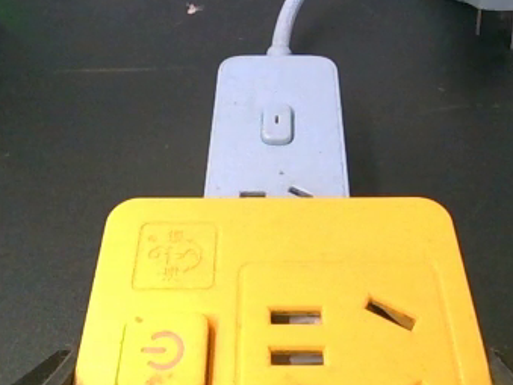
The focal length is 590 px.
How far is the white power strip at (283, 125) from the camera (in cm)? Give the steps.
Actual span ≈ 4.2 cm
Opposite edges: (212, 125), (342, 125)
Span in the image = 342 − 212 = 130 px
Distance from the camera = focal length × actual span / span in the image = 590 × 4.2 / 130 = 19.1 cm
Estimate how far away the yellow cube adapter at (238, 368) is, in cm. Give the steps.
Actual span ≈ 5.6 cm
Opposite edges: (76, 368), (486, 368)
Span in the image = 486 − 76 = 410 px
Distance from the camera = focal length × actual span / span in the image = 590 × 5.6 / 410 = 8.1 cm
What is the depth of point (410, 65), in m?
0.258
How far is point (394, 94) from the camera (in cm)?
24.5
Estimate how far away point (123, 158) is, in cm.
22.5
